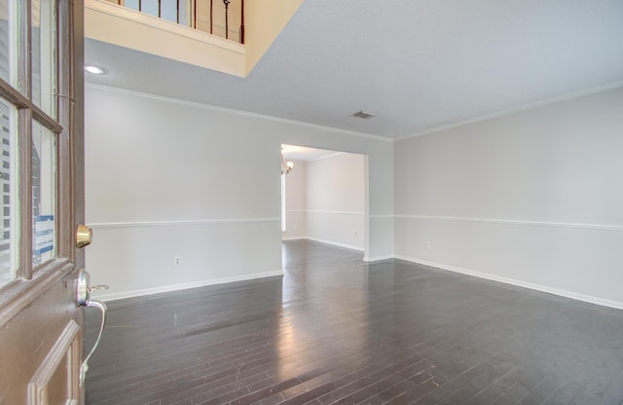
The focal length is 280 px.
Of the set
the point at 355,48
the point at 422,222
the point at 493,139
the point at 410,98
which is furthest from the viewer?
the point at 422,222

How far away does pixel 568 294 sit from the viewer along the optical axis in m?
3.45

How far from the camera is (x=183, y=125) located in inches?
146

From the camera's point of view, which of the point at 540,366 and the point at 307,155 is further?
the point at 307,155

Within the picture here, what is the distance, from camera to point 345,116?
4.27m

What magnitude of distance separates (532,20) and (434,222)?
3488 millimetres

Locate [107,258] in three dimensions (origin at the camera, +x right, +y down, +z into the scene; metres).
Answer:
(-2.37, 0.65, 3.29)

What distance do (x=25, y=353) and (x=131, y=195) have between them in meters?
3.50

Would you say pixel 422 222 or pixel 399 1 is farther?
pixel 422 222

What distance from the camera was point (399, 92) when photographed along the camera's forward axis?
3.33 metres

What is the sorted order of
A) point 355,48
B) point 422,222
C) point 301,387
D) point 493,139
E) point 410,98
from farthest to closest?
point 422,222, point 493,139, point 410,98, point 355,48, point 301,387

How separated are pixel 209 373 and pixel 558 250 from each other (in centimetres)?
416

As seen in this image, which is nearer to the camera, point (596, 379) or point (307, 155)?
point (596, 379)

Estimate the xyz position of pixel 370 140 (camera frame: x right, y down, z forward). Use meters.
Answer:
(1.14, -1.19, 5.45)

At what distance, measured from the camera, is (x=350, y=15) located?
78.5 inches

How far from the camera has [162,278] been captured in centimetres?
358

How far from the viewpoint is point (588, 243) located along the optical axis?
331 centimetres

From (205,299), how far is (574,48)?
14.3 ft

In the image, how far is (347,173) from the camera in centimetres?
721

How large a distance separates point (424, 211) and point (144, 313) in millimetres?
4574

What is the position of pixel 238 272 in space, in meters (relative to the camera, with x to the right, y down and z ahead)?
(-1.06, 1.00, 4.07)

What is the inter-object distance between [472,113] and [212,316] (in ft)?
14.3

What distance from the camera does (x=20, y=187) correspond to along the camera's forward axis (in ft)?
1.53
